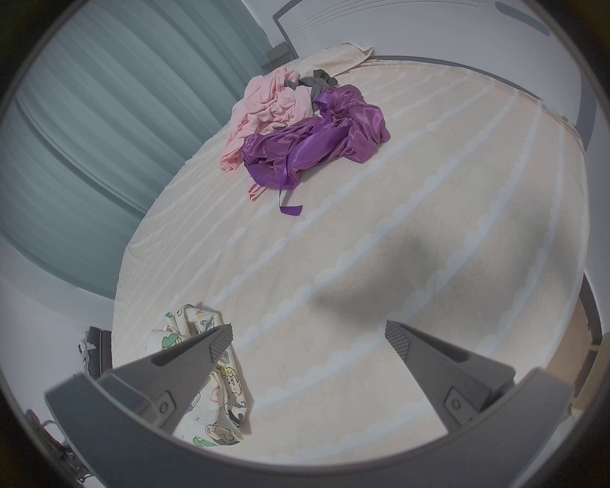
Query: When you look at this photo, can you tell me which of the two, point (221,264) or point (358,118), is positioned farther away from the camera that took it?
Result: Seen from the camera, of point (221,264) and point (358,118) the further one is point (221,264).
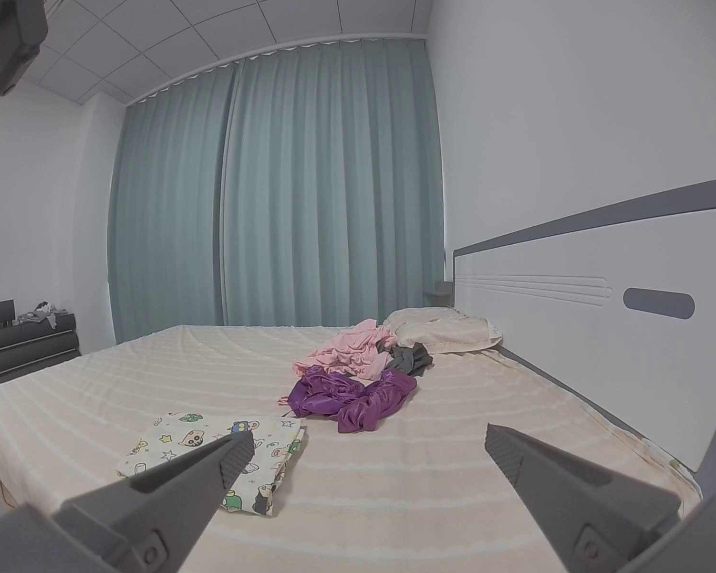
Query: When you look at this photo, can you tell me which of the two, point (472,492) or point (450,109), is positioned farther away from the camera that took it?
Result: Seen from the camera, of point (472,492) and point (450,109) the further one is point (450,109).
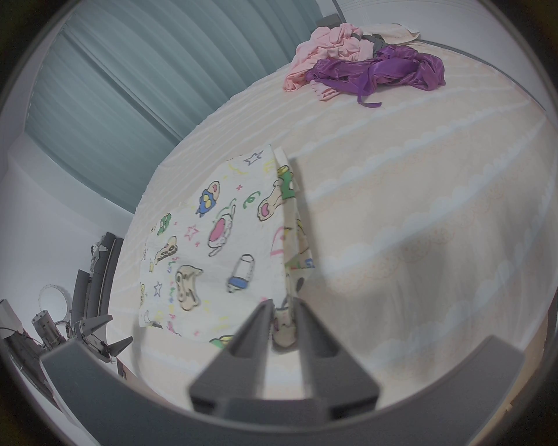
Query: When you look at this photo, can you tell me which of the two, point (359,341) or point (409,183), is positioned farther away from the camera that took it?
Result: Seen from the camera, of point (359,341) and point (409,183) the further one is point (409,183).
